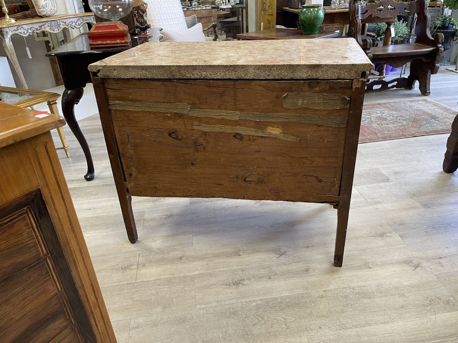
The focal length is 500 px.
Prompt: what depth is the green ceramic jar at
In m, please. Digits only.
Response: 4.70

Prompt: Measure how far the green ceramic jar at (311,18) and the white pillow at (184,34) are from each other. In m, please. Digits only.
Response: 1.46

Prompt: I'd like the distance from the camera to the marble top at (240,61). In m, please. Digits only.
Response: 2.23

